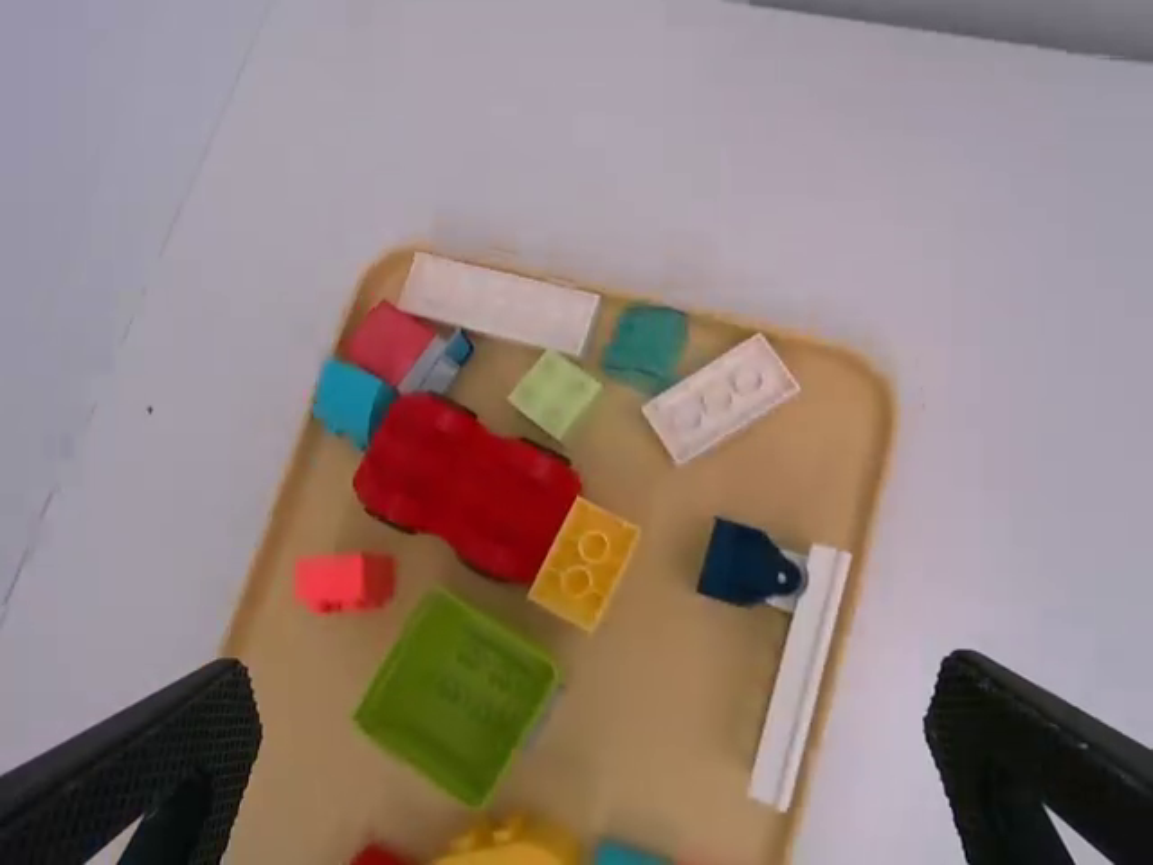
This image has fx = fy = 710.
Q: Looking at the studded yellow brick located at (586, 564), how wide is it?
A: 3.3 centimeters
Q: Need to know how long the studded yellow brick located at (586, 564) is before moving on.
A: 4.8 centimeters
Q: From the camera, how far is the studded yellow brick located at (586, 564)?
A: 30.0 centimeters
